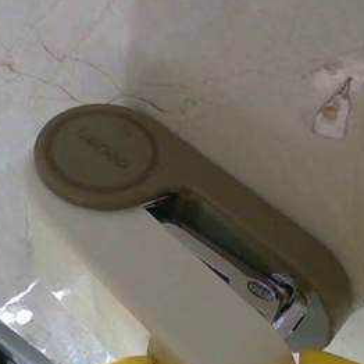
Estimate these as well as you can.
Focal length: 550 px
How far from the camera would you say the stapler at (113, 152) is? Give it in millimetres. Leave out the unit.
104
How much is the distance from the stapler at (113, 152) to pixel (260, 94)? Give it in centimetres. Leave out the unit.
3.1
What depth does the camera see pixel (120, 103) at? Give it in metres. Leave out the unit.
0.117
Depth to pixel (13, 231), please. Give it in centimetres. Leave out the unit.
19.8
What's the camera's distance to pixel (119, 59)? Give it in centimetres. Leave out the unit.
11.0
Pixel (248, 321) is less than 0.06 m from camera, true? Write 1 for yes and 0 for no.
0
